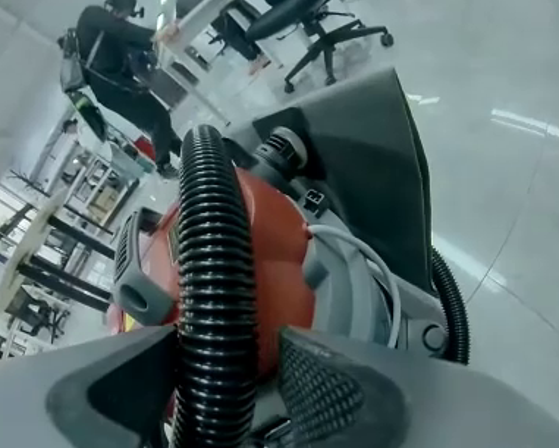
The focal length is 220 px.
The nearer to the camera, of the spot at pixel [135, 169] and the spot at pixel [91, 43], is the spot at pixel [91, 43].
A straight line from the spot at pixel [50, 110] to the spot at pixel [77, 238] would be 143.8 inches long.
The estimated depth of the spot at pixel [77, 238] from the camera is 45.4 inches.
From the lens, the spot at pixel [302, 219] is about 7.1 inches away.
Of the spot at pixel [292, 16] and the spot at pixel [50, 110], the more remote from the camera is the spot at pixel [50, 110].
